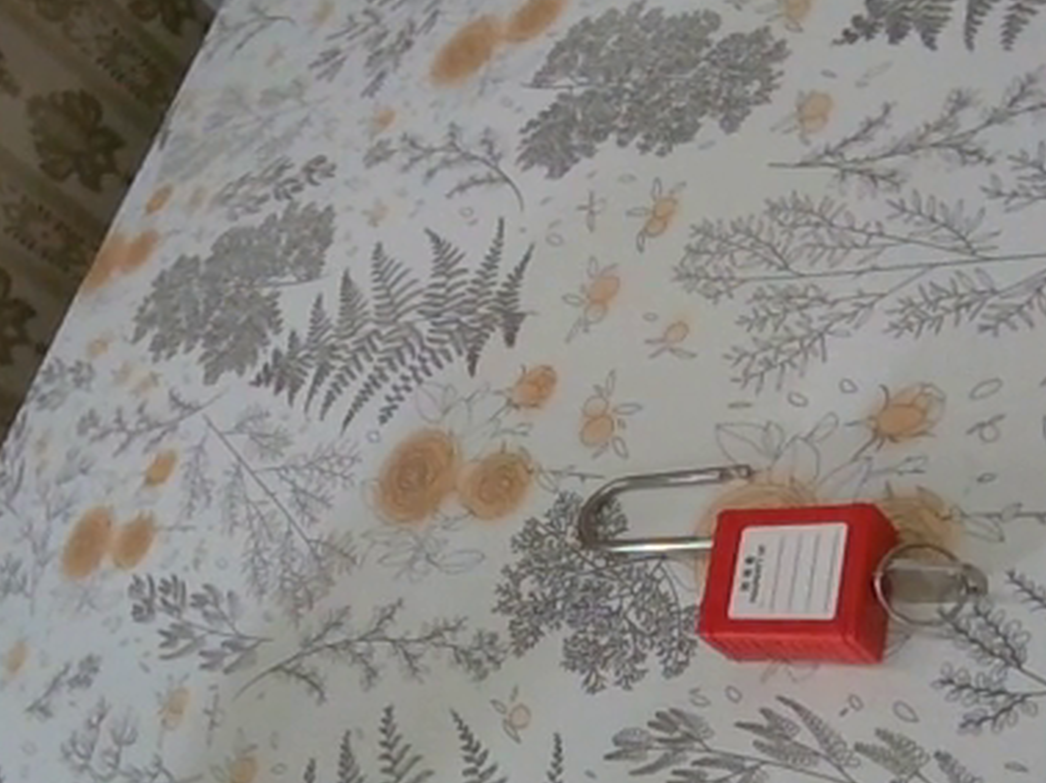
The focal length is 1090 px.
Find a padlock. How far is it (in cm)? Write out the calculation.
Location: (801, 579)
Endpoints: (749, 659), (793, 511)
Span in the image = sqrt((793 - 749)^2 + (659 - 511)^2) = 154 px
Real span ≈ 4.2 cm
Distance from the camera = focal length * real span / span in the image = 1090 * 4.2 / 154 = 29.7 cm
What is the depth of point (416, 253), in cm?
47.8
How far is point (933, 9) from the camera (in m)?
0.361
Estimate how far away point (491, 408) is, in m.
0.409
